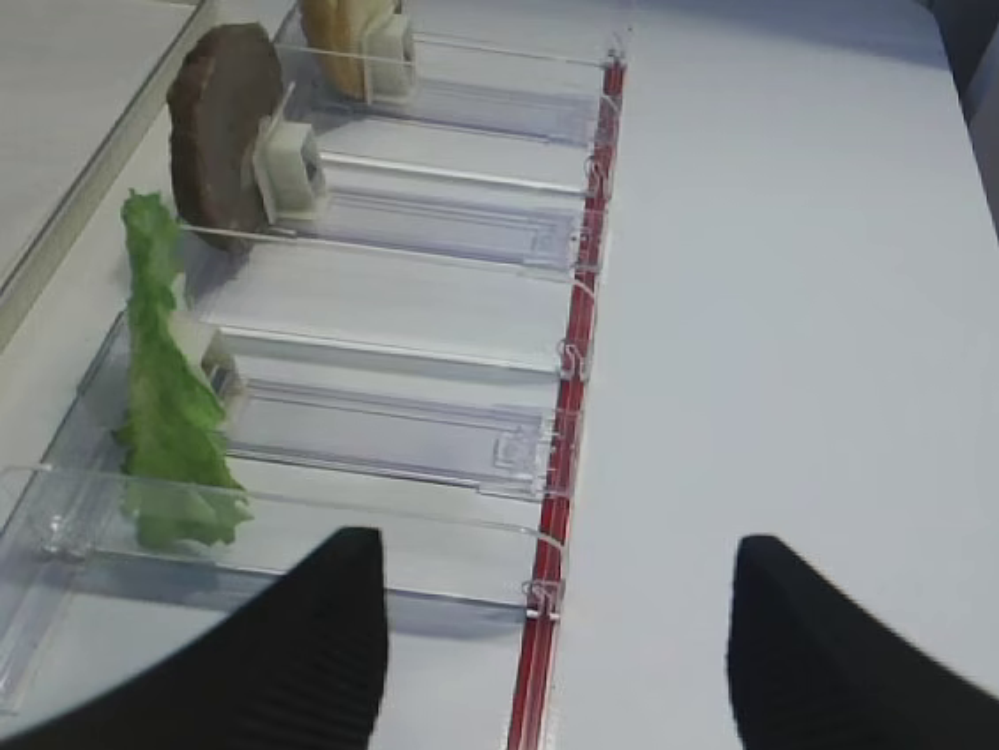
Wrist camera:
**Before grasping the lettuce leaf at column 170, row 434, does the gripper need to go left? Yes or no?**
Yes

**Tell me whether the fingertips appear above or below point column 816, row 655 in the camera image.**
Above

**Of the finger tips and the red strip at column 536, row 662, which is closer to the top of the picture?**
The finger tips

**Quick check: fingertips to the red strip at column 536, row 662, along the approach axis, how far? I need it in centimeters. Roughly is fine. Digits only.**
13

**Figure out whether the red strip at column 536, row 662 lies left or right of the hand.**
left

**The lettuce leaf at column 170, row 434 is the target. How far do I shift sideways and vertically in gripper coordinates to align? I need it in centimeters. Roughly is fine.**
12 to the left, then 4 down

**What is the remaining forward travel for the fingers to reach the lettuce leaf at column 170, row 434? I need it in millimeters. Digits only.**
136

